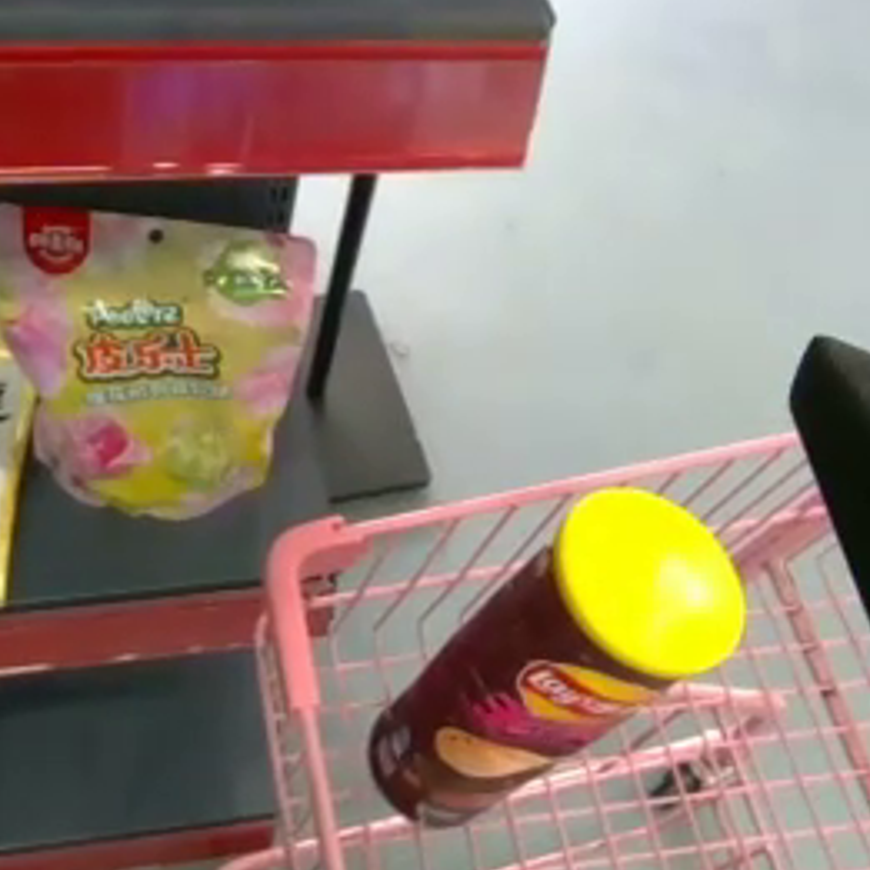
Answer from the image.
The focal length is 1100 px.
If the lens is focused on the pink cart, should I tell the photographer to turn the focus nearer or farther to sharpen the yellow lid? nearer
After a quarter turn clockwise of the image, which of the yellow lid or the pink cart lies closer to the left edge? the pink cart
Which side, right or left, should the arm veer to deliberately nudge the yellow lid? right
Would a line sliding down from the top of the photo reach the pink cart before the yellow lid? no
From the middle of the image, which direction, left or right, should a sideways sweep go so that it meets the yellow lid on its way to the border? right
